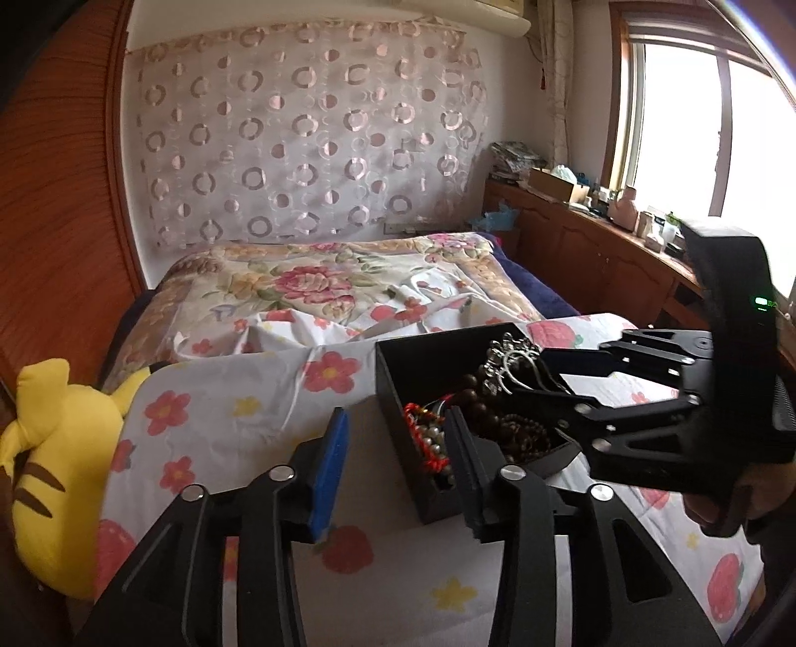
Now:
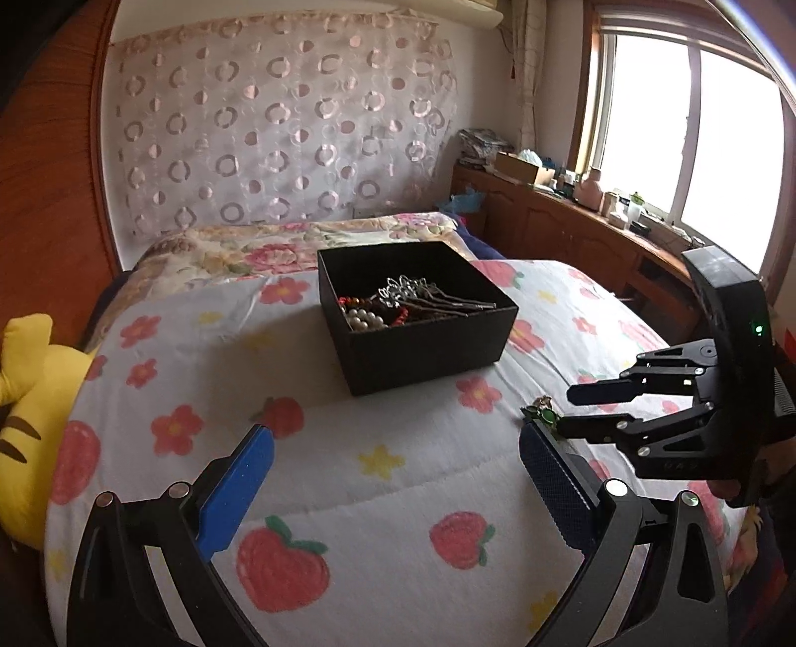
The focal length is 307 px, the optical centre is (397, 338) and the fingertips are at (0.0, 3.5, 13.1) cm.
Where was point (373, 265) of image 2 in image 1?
[437, 353]
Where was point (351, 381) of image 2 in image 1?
[420, 505]
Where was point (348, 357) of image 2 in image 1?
[418, 481]
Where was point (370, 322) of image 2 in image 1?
[443, 445]
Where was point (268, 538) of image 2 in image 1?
out of view
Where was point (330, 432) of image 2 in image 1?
[400, 566]
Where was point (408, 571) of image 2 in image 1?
out of view
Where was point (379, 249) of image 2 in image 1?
[445, 335]
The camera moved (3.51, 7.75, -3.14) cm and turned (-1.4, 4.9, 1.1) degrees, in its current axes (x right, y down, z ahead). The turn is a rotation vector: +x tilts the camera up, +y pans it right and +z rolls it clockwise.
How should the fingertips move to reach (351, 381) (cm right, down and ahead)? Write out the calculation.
In image 1: (420, 505)
Lens distortion: too large to triangulate
Depth ~ 20.4 cm
Right of the camera = (x - centre x) * depth / focal length = (351 - 397) * 20.4 / 307 = -3.1 cm
Down from the camera = (y - centre y) * depth / focal length = (381 - 338) * 20.4 / 307 = 2.9 cm
Offset = (right, down, depth) - fingertips = (-3.1, 2.9, 20.4) - (0.0, 3.5, 13.1) = (-3.1, -0.6, 7.3) cm
Between the fingers? no
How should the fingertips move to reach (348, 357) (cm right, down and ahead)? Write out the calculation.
In image 1: (418, 481)
Lens distortion: too large to triangulate
Depth ~ 20.0 cm
Right of the camera = (x - centre x) * depth / focal length = (348 - 397) * 20.0 / 307 = -3.2 cm
Down from the camera = (y - centre y) * depth / focal length = (357 - 338) * 20.0 / 307 = 1.2 cm
Offset = (right, down, depth) - fingertips = (-3.2, 1.2, 20.0) - (0.0, 3.5, 13.1) = (-3.2, -2.3, 6.9) cm
Between the fingers? no
